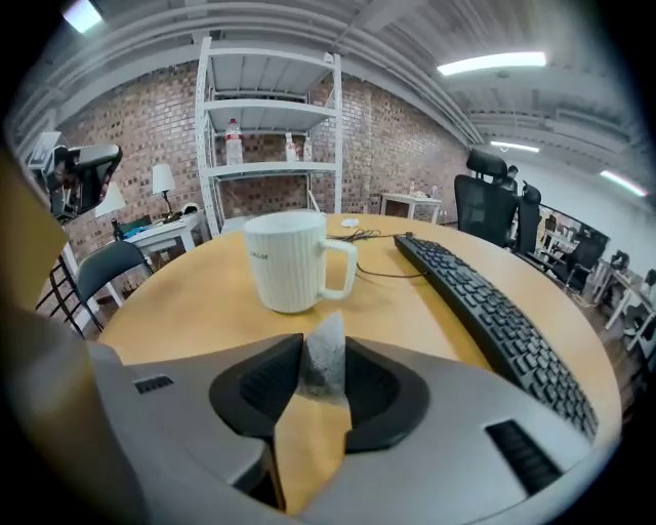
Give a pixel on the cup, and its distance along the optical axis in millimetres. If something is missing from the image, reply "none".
(291, 258), 132 mm
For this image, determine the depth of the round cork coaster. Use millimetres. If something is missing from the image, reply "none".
none
